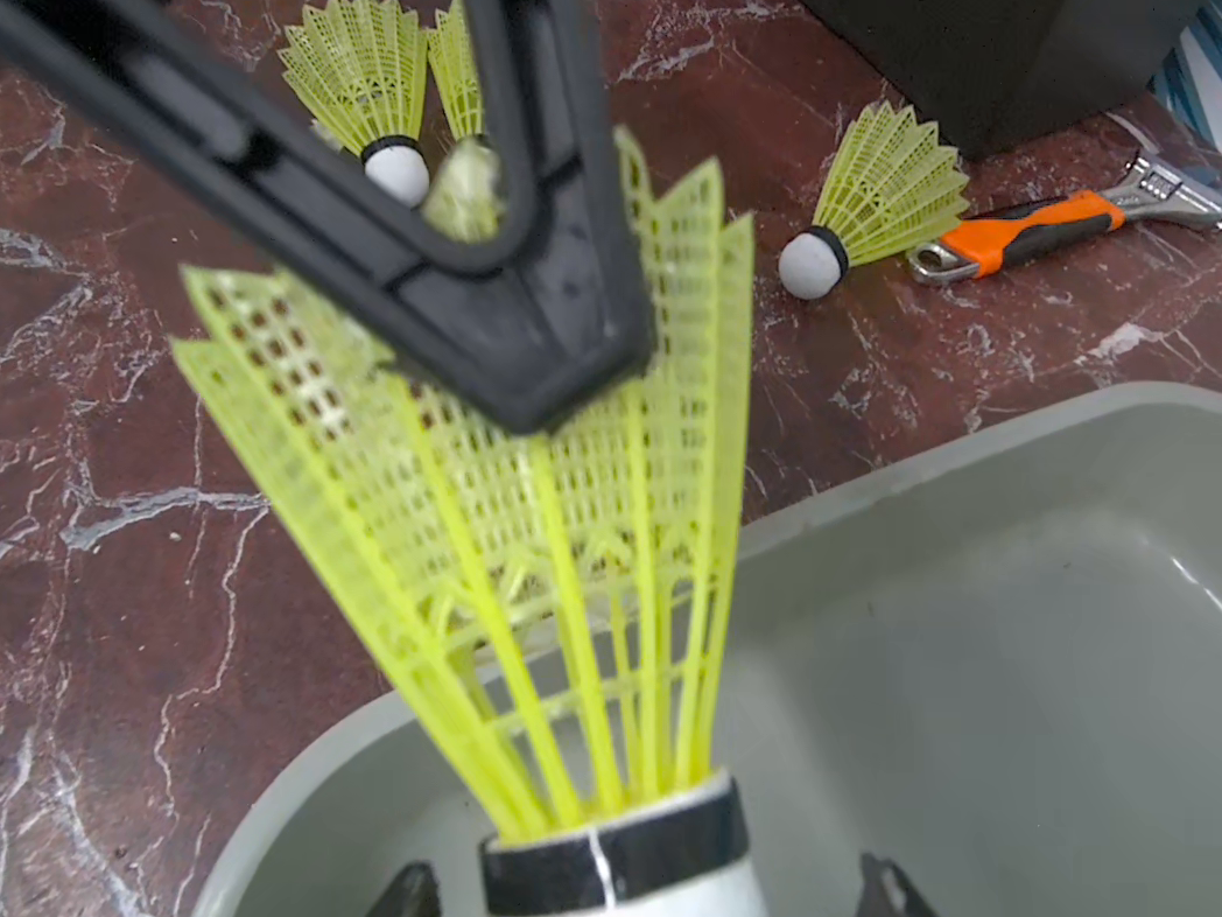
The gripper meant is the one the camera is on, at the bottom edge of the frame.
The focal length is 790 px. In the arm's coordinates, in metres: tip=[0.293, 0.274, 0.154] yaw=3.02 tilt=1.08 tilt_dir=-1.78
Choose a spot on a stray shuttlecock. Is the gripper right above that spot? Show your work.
Stray shuttlecock: pixel (526, 567)
Where the gripper would land: (648, 903)
Gap right in the image ≈ -0.018 m
Gap up in the image ≈ 0.023 m
Image right, in the arm's axes = (cos(yaw), sin(yaw)) = (cos(3.02), sin(3.02)) = (-0.993, 0.121)
Image up, in the arm's axes = (-sin(yaw), cos(yaw)) = (-0.121, -0.993)
Move = gap right * image right + gap up * image up = -0.018 * (-0.993, 0.121) + 0.023 * (-0.121, -0.993) = (0.015, -0.025) m
New position = tip + move = (0.293, 0.274) + (0.015, -0.025) = (0.308, 0.249) m
Distance to move = sqrt(0.015^2 + (-0.025)^2) = 0.029 m
Lined up (within 0.02 m)? 0.029 >= 0.02, so no
